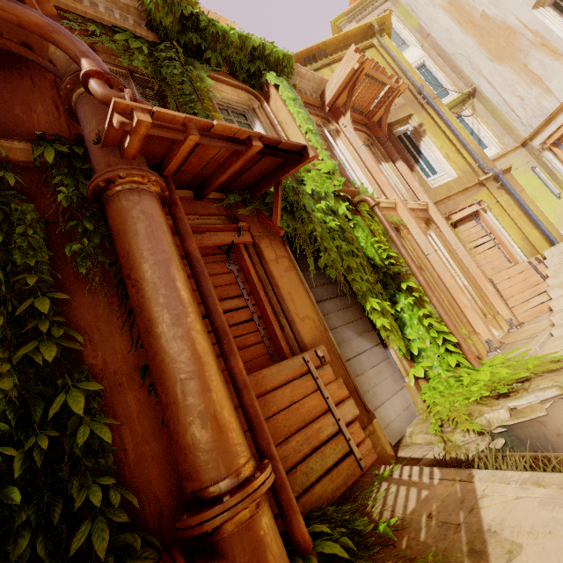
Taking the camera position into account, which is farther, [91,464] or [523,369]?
[523,369]

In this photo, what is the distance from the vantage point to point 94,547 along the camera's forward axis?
65.5 inches

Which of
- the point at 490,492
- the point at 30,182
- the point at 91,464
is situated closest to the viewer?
the point at 91,464

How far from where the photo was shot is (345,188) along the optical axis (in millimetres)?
6254

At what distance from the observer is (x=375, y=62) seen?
8.66 meters

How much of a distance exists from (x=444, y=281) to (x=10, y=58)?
8.99 metres

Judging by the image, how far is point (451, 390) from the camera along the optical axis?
4.46 metres

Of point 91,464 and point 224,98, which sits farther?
point 224,98

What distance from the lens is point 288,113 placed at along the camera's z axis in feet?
22.4

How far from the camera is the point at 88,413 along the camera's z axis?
210 cm

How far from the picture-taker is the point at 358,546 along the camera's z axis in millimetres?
2273

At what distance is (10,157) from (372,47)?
14.6m

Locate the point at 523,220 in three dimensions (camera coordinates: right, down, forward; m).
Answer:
(7.90, -1.99, 9.17)

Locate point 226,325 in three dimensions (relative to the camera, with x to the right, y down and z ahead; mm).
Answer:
(-531, 429, 2721)

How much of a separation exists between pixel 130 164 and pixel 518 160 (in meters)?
16.0

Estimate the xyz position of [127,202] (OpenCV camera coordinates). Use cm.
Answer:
(-140, -72, 256)

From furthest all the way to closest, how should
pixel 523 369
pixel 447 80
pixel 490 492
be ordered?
pixel 447 80 → pixel 523 369 → pixel 490 492

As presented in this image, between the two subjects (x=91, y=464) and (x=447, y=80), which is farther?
(x=447, y=80)

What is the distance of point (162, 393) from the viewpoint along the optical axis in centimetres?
210

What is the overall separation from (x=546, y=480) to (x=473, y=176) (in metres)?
10.8

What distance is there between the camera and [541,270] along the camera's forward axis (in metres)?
8.73

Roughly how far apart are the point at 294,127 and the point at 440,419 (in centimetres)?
656

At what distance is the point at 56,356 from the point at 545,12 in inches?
697
